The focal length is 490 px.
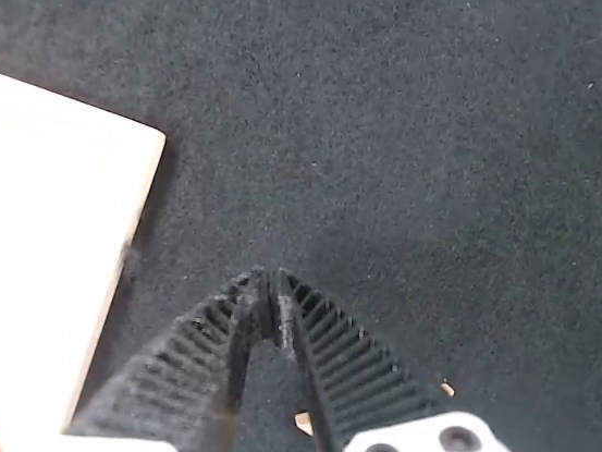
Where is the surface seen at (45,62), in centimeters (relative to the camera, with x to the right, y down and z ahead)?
(-7.5, -4.8, 14.6)

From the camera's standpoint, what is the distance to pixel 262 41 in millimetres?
151

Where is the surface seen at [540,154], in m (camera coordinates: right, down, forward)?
(0.077, -0.023, 0.158)

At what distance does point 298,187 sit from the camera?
0.15 metres

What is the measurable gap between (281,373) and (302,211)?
49 millimetres

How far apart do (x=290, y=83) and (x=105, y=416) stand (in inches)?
4.18

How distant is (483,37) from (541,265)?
0.07 meters

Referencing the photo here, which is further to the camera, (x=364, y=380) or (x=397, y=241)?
(x=397, y=241)

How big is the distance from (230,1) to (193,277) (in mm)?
84

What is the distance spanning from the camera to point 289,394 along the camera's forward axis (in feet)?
0.50

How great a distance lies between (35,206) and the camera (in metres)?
0.14

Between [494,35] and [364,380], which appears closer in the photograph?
[364,380]

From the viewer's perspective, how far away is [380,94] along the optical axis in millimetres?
154

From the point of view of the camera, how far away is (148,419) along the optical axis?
8.2 centimetres

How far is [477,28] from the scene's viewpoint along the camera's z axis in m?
0.16

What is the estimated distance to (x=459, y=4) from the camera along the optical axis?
0.16m

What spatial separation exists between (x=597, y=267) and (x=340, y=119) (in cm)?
9.6

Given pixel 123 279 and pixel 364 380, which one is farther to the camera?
pixel 123 279

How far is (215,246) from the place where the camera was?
150 mm

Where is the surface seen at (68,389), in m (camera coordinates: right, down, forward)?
(-0.067, 0.047, 0.144)

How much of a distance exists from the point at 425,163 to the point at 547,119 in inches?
1.69
